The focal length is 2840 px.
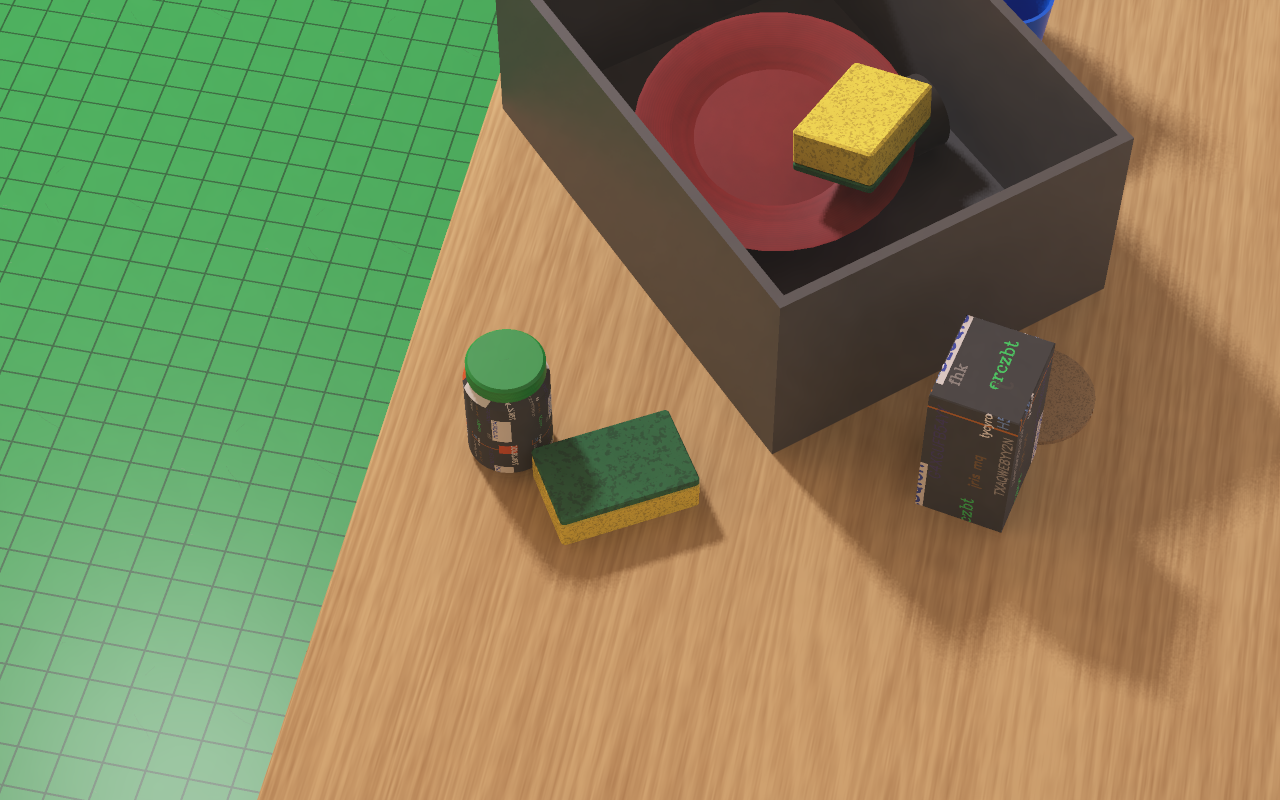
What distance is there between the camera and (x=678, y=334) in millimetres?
2133

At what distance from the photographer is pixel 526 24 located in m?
2.137

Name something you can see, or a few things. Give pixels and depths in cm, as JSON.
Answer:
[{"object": "box", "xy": [983, 422], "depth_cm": 193.3}, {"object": "jar", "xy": [507, 399], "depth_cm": 198.3}]

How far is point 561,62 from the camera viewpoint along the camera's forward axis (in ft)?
6.905

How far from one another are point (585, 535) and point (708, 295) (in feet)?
0.638

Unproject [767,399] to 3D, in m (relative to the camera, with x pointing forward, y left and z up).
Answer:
(2.026, -0.091, 0.000)

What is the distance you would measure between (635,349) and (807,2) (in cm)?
38.6

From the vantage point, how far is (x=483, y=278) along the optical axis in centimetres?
216.7

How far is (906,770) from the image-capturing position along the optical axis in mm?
1908

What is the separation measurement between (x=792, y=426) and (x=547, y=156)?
1.075 feet

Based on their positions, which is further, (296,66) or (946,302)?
(296,66)

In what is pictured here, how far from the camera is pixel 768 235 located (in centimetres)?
211.0

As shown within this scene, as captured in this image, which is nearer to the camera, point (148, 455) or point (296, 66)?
point (148, 455)

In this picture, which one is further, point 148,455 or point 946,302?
point 148,455

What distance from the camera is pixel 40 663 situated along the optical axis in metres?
2.964

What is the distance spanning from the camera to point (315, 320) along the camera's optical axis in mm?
3237

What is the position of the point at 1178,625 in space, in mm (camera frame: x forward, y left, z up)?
(1976, -375, -157)

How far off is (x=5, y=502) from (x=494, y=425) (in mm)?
1235
